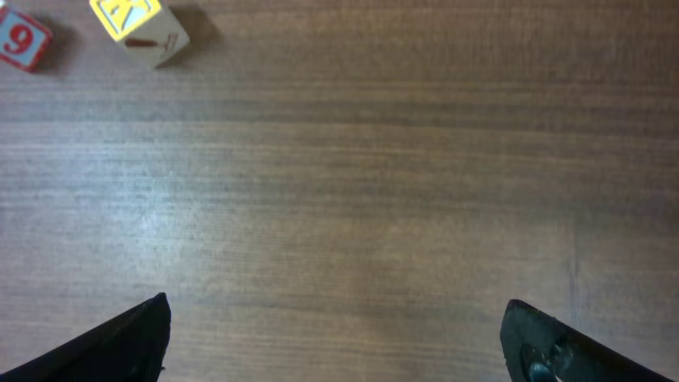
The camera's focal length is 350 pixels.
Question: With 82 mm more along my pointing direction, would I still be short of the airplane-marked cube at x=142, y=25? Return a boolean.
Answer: true

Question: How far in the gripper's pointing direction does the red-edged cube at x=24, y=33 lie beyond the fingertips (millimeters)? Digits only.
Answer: 140

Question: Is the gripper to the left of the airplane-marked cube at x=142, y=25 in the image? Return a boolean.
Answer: false

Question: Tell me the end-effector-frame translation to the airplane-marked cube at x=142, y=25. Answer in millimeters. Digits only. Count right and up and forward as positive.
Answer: -100, 75, 120

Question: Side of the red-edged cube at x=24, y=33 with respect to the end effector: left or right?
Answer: left

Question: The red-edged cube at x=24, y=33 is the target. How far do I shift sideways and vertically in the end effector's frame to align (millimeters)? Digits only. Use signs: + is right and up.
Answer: -178, 71

